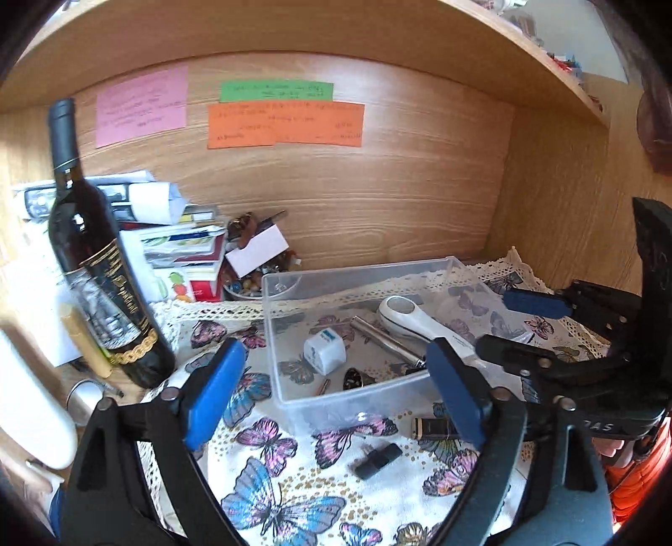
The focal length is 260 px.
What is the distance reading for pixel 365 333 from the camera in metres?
0.306

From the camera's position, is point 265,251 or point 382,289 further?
point 382,289

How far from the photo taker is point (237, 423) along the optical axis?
191mm

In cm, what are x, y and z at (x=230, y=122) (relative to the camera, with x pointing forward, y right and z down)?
(26.6, -13.3, -18.7)

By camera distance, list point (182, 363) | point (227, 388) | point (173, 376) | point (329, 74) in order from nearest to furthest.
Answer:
point (227, 388)
point (173, 376)
point (182, 363)
point (329, 74)

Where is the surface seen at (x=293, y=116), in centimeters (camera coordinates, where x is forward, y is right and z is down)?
(28.4, -5.5, -19.9)

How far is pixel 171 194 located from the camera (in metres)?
0.257

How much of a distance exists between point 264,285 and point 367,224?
211 mm

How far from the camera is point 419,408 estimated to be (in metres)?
0.219

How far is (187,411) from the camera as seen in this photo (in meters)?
0.063

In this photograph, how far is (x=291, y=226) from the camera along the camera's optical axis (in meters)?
0.370

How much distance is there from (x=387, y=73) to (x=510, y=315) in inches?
13.72

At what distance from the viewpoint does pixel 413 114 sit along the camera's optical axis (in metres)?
0.321

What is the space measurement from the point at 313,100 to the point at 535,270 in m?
0.464

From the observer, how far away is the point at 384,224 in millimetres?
412

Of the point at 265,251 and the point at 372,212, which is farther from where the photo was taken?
the point at 372,212

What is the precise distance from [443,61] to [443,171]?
0.194 meters
